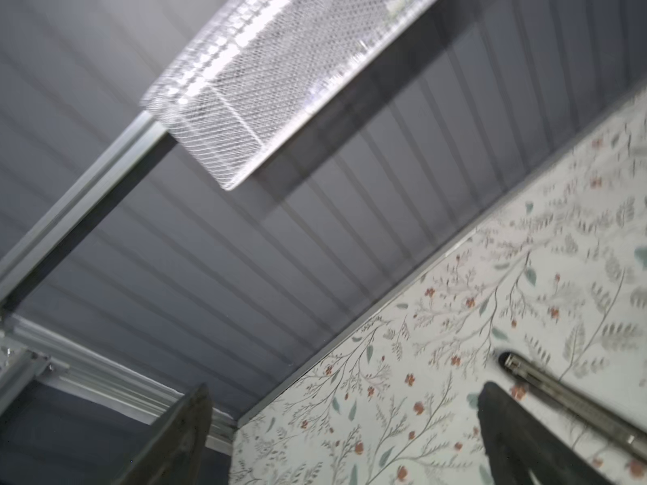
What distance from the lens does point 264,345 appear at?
1.899ft

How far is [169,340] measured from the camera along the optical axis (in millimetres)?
533

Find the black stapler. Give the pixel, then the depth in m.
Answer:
(585, 403), 0.244 m

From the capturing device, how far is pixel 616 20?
16.55 inches

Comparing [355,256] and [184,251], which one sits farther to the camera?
[355,256]

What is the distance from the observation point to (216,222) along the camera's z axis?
0.45 meters

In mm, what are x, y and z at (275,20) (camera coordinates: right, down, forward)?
(-43, -193, 257)

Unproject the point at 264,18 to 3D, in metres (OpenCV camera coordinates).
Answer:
(-0.053, -0.192, 0.255)

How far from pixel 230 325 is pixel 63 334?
26.0cm

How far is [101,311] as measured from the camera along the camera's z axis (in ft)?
1.59

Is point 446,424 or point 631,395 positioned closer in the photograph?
point 631,395

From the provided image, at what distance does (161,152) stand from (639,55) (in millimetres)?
828

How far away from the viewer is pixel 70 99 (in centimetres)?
35.8

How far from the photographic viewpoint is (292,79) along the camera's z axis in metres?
0.28

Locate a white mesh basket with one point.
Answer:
[249, 105]

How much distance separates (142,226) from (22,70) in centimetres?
20.0

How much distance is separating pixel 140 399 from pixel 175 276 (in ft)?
0.83

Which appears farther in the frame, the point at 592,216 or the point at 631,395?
the point at 592,216

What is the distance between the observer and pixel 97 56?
1.126 feet
